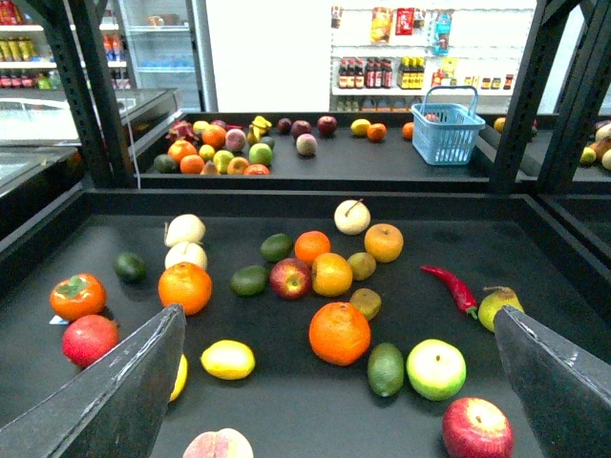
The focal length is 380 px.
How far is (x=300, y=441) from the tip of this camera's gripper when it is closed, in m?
0.479

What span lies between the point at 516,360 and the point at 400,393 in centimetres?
52.2

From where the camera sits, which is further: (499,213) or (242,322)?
(499,213)

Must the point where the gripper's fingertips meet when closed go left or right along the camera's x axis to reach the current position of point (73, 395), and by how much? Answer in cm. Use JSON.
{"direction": "left", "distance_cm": 4.9}

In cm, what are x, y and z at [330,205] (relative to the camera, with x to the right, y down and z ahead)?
(6.8, -7.5, 101.8)

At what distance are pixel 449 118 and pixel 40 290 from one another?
1.494 meters

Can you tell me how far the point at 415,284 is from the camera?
2.567ft

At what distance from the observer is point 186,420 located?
1.745ft

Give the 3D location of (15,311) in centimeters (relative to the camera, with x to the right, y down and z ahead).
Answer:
(-55.7, 15.0, 72.4)

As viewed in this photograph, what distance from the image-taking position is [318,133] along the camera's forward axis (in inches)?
69.40

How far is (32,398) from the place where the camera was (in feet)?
1.851

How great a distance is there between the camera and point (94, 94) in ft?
3.023

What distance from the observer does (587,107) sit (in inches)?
35.06

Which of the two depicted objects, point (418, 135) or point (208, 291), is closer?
point (208, 291)

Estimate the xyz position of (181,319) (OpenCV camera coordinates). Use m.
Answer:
(-0.037, 0.026, 0.113)

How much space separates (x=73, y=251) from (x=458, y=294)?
0.866m

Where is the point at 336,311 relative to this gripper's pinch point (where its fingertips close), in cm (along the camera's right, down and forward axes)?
(4.1, 9.9, 49.3)

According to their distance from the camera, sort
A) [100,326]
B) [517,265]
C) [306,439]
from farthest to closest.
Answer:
[517,265] > [100,326] > [306,439]

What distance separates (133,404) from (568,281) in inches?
36.13

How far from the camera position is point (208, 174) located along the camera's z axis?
1.229 meters

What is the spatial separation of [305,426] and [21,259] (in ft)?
2.268

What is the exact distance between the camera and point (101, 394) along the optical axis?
6.7 centimetres

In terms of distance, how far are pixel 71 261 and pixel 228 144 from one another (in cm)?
82.0

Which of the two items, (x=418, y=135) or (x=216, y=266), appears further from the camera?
(x=418, y=135)

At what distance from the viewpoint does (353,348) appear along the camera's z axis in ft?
1.888

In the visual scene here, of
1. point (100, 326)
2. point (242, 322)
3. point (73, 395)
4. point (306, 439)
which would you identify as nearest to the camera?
point (73, 395)

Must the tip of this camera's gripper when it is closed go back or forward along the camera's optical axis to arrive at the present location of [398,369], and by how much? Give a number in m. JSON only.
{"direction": "forward", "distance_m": 0.451}
